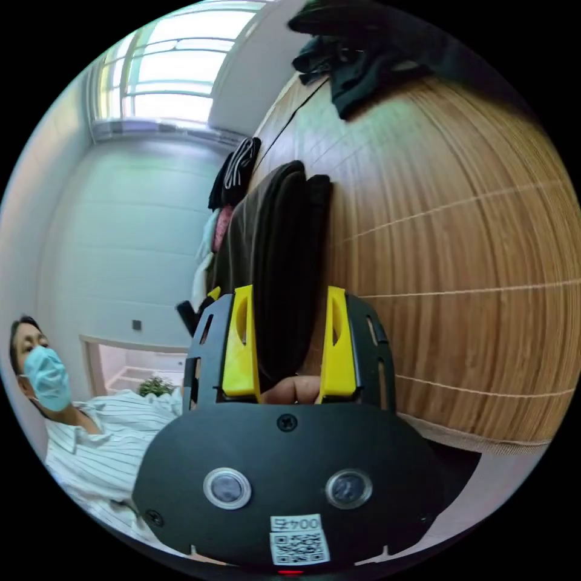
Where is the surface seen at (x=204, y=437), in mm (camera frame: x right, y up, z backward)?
(-28, -46, -38)

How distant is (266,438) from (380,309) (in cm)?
15.6

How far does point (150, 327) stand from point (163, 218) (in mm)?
1340

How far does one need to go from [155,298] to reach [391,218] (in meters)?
2.240

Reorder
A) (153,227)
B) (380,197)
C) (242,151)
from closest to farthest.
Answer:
(380,197)
(242,151)
(153,227)

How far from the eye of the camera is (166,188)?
1.609 metres

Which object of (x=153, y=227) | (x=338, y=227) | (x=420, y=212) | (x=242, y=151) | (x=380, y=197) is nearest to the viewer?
(x=420, y=212)

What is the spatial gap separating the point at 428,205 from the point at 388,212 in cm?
4.6

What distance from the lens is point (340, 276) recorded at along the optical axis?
0.696ft

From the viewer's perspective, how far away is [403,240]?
141 millimetres

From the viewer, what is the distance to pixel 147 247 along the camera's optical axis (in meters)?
1.539

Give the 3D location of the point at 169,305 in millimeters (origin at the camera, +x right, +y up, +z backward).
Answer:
(-1445, -115, -1680)

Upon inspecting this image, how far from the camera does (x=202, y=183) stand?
1.855m

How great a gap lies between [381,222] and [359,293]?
8.6 cm

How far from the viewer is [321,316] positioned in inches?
9.28

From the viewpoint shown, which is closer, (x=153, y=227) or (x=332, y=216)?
(x=332, y=216)

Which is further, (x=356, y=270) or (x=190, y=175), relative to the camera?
(x=190, y=175)

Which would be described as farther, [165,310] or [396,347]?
[165,310]

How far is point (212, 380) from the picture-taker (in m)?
0.062

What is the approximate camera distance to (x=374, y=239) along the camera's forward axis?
0.561ft

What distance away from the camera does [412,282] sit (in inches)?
5.18

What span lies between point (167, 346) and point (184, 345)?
8.54 inches

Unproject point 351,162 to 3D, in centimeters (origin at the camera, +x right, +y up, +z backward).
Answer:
(9.2, 20.5, -20.4)
